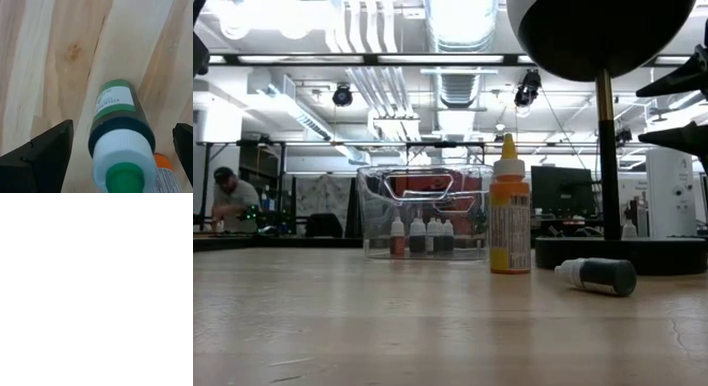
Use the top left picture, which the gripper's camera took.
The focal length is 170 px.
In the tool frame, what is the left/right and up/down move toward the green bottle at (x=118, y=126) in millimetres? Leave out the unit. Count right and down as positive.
(-6, -15)
